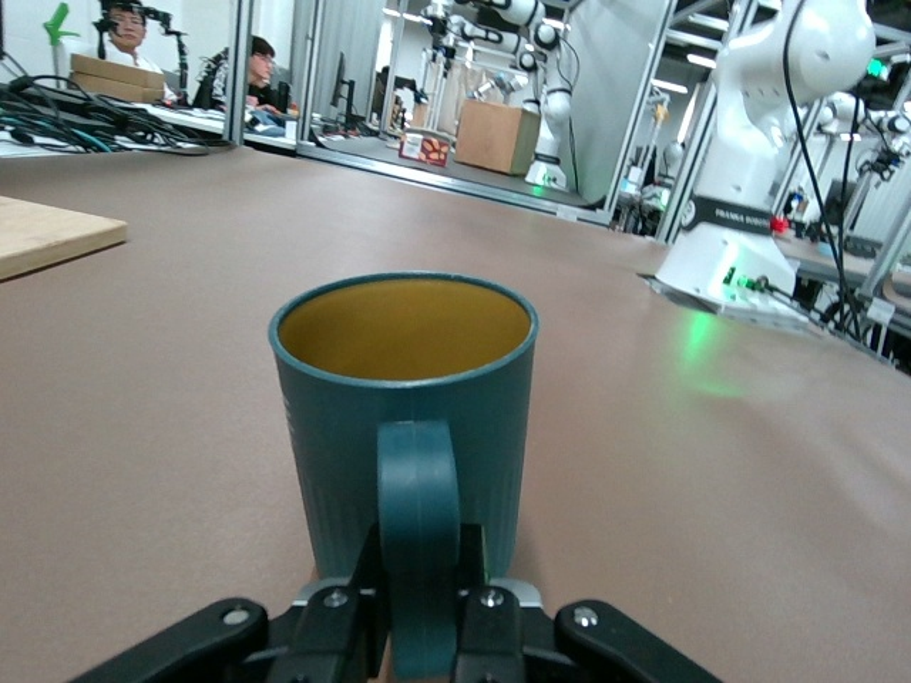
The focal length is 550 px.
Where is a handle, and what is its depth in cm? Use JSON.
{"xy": [416, 463], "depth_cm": 11.7}
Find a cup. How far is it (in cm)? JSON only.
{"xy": [406, 366], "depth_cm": 19.7}
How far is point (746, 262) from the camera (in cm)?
78.8
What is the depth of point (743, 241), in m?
0.78
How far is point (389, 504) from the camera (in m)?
0.11
